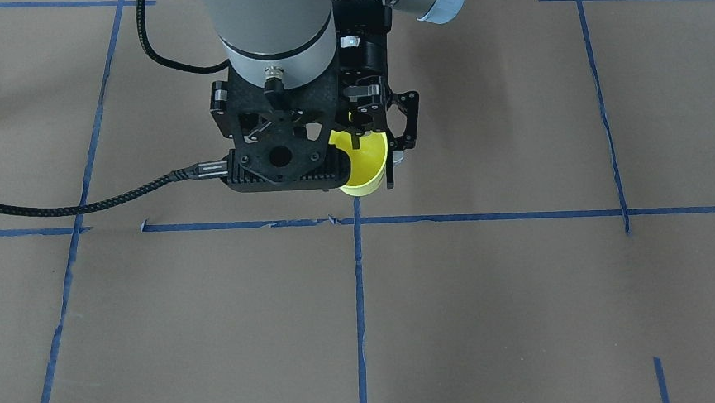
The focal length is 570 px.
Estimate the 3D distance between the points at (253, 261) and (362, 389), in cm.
22.9
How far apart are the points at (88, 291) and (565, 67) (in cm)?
80.3
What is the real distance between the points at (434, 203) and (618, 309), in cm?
29.7
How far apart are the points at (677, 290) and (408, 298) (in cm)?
38.3
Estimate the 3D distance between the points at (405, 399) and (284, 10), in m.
0.592
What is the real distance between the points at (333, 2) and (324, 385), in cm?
48.4
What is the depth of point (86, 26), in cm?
95.5
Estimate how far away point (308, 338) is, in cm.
76.7
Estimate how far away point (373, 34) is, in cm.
62.2
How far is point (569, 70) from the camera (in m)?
0.961
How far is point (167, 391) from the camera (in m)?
0.733
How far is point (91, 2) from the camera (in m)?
0.967
